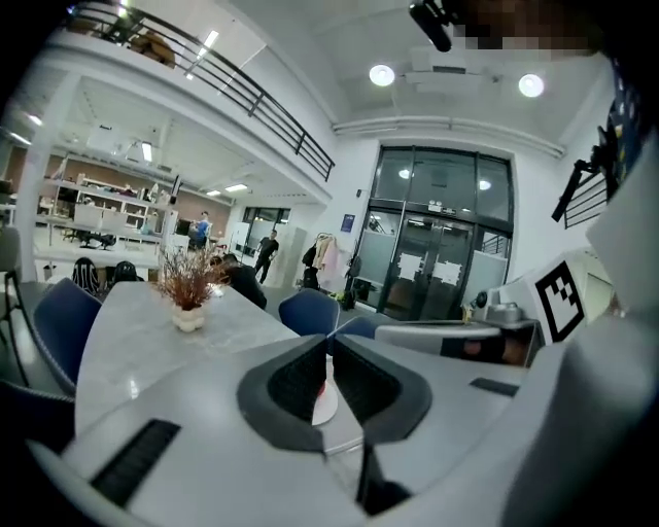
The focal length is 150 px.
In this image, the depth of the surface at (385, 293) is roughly 11 feet.
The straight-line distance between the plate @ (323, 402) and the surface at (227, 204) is 25 feet.
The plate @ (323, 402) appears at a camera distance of 1 foot.
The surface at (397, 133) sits 11 feet from the camera.
